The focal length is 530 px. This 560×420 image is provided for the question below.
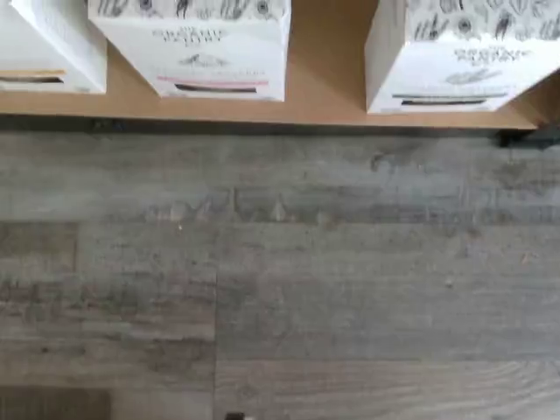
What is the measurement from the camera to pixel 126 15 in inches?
12.78

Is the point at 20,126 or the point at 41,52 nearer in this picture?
the point at 41,52

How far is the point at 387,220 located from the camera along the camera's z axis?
1.866ft

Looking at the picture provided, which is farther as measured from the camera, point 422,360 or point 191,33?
point 422,360

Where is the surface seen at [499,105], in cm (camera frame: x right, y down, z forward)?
(19.0, -10.2, 47.6)

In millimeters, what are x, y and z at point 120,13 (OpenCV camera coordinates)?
(-102, -126, 325)

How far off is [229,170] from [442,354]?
0.983 feet

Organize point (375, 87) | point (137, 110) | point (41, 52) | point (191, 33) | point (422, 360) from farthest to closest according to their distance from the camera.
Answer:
point (422, 360)
point (137, 110)
point (375, 87)
point (41, 52)
point (191, 33)

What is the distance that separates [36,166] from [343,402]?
411 mm

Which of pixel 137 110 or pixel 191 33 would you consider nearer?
pixel 191 33

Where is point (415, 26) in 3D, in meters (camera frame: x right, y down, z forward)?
(0.077, -0.116, 0.320)

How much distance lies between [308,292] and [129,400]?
21.8 cm

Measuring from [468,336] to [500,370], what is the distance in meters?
0.048

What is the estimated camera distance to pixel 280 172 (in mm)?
572

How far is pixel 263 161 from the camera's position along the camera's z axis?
0.573m

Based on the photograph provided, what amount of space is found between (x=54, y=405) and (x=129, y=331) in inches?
4.28

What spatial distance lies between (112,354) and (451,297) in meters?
0.363

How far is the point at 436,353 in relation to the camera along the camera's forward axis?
1.834 ft

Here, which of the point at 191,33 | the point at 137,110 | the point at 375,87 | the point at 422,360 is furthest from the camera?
the point at 422,360

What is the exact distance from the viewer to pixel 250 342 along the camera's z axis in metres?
0.558

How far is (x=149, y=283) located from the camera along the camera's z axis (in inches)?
22.15

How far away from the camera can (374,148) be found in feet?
1.887

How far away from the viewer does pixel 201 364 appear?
557mm
